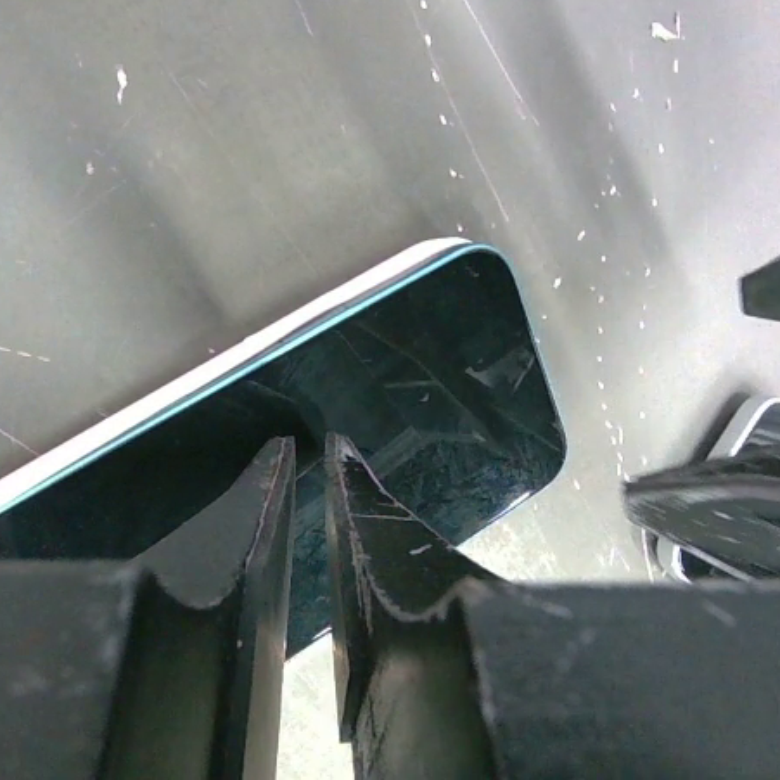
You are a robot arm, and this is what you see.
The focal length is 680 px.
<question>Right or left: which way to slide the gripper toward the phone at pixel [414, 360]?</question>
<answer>right</answer>
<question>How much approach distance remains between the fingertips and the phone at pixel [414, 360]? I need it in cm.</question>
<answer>2.3 centimetres</answer>
